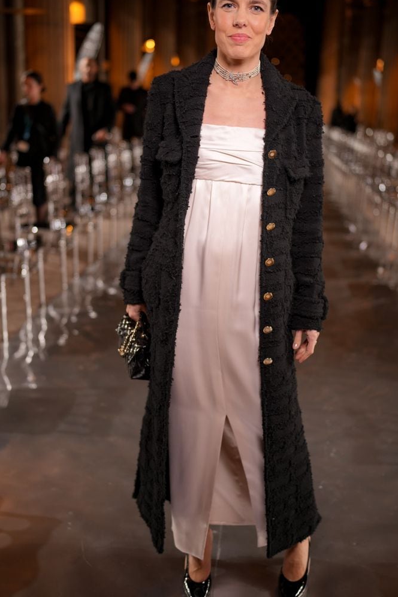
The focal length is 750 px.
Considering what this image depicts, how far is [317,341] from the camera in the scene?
264 inches

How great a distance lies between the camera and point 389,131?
29127 millimetres

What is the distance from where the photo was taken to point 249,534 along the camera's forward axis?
377 cm

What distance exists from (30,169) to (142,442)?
789cm

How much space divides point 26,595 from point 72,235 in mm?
5008

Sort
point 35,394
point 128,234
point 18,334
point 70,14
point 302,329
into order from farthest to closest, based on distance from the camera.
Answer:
point 70,14 → point 128,234 → point 18,334 → point 35,394 → point 302,329

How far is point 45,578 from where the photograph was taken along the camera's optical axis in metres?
3.40

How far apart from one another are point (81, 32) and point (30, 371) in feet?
49.4

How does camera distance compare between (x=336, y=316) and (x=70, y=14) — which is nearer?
(x=336, y=316)

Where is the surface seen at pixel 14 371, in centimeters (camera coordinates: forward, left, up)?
(570, 139, -55)

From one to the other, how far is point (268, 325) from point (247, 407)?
1.22 feet

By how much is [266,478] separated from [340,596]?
79 centimetres

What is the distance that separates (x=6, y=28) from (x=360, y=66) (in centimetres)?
2857

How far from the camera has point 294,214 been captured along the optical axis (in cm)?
277

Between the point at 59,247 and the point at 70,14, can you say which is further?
the point at 70,14

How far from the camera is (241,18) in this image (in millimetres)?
2612

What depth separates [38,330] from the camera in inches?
262

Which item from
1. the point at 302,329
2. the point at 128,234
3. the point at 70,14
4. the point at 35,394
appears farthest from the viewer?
the point at 70,14

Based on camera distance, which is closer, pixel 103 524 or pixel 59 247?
pixel 103 524

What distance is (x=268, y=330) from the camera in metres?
2.78

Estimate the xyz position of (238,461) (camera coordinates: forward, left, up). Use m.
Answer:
(3.10, -0.16, -0.67)

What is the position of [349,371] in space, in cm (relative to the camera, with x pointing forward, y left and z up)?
(592, -118, -57)

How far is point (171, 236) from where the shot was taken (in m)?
2.76
